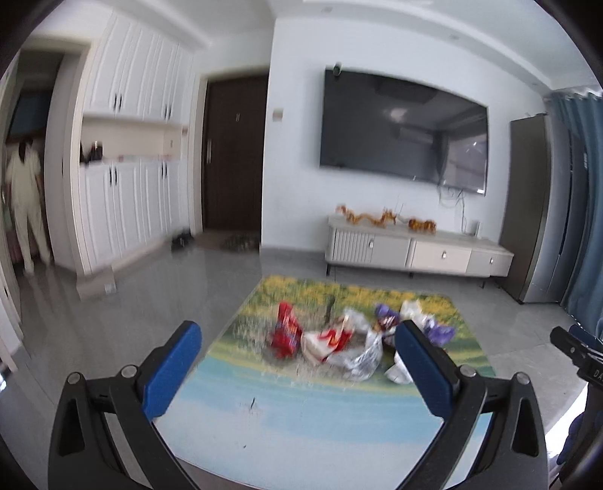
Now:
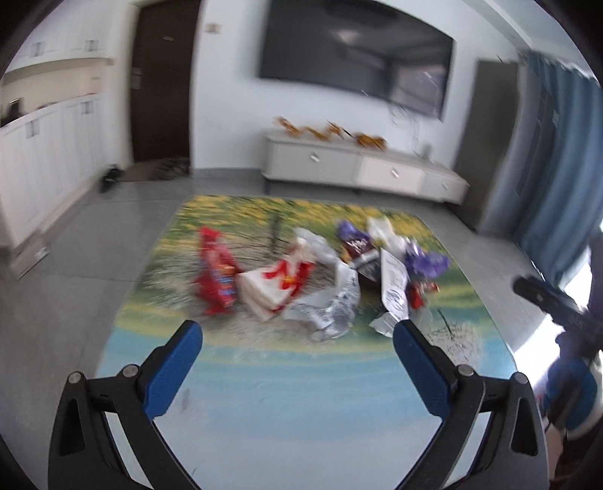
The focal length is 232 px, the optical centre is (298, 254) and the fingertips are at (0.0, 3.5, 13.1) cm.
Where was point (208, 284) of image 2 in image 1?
[282, 337]
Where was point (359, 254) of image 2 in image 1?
[387, 328]
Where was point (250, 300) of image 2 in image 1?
[306, 351]
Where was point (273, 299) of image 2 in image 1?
[322, 352]
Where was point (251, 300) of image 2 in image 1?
[307, 351]
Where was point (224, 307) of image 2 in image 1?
[290, 352]
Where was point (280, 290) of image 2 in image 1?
[327, 347]
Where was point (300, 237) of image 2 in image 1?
[346, 314]
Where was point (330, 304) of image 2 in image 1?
[358, 356]
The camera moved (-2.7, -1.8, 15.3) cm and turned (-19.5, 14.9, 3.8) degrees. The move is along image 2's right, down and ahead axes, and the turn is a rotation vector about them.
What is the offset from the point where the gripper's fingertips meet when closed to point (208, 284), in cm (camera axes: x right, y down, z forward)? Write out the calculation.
In image 1: (282, 337)
Lens distortion: too large to triangulate
Depth ≈ 24.3 cm
Right of the camera ≈ -10.0 cm
Down from the camera ≈ 3.3 cm
Offset = (right, down, depth) − fingertips = (-10.0, 3.3, 24.3) − (0.0, 3.5, 13.1) = (-10.0, -0.2, 11.2) cm
Is that point where the fingertips would close? no
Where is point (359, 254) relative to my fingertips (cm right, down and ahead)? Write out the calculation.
In image 1: (387, 328)
Lens distortion: too large to triangulate
Depth ≈ 34.1 cm
Right of the camera ≈ 9.3 cm
Down from the camera ≈ 0.1 cm
Offset = (right, down, depth) − fingertips = (9.3, 0.1, 34.1) − (0.0, 3.5, 13.1) = (9.3, -3.4, 21.0) cm
Is that point where the fingertips would close? no
